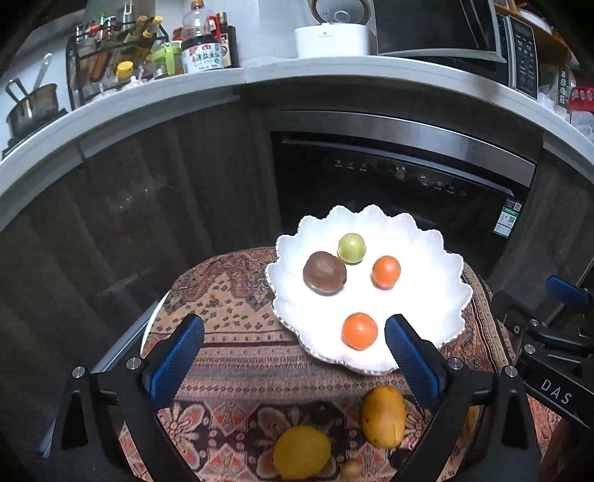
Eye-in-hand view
Operator: I'm trying to tell which is farther from the camera, the surface at (318, 413) or the counter near (266, 73).
Robot: counter near (266, 73)
Operator: What's the distance from my viewpoint to the surface at (418, 235) in centimeters? Number only.
Robot: 34.5
Operator: hey which is further back, the surface at (345, 145) or the kiwi near (324, 273)
Robot: surface at (345, 145)
Operator: What's the range from the camera to the surface at (195, 182) in centimeters? Number only.
Robot: 41.6
Operator: What's the length of the vector from the counter near (266, 73) to the white plate near (438, 297) in centimeters? Number only.
Robot: 52.2
